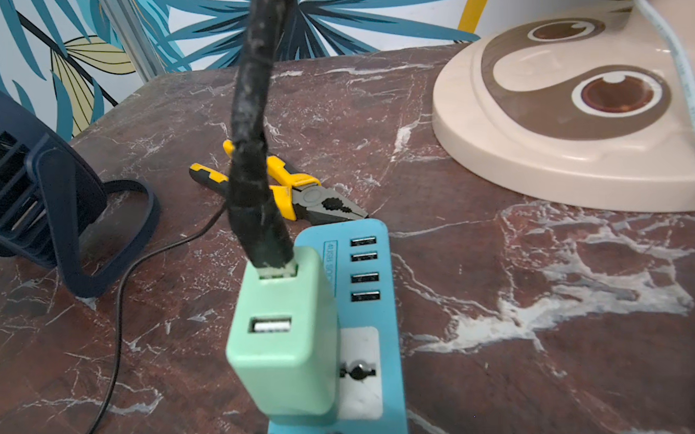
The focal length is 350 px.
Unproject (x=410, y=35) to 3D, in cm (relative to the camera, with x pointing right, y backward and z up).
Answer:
(6.8, -44.1, 19.3)

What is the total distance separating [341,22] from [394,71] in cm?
12.8

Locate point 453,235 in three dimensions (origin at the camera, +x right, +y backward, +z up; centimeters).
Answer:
(5.9, -21.2, -1.1)

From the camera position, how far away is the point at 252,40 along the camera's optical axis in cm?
8.3

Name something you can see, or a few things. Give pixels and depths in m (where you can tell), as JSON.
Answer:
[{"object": "green adapter", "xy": [282, 342], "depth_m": 0.093}, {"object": "black cable", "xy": [254, 102]}, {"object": "power strip", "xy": [370, 314], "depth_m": 0.148}]

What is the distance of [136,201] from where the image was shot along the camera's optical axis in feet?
1.009

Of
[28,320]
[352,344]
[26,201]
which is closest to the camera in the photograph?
[352,344]

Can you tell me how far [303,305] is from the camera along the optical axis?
0.327 ft

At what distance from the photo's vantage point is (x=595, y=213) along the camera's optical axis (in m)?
0.207

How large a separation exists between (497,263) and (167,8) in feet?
1.930

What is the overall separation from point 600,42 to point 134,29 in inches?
24.61

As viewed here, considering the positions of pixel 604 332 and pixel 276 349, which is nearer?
pixel 276 349

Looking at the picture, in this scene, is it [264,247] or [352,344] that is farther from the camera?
[352,344]

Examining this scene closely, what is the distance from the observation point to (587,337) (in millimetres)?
160

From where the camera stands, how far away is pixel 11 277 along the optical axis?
0.260m

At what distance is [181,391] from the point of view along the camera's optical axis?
16.6 centimetres

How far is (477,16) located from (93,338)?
0.446 m

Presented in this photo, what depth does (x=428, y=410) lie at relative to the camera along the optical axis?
5.76 inches
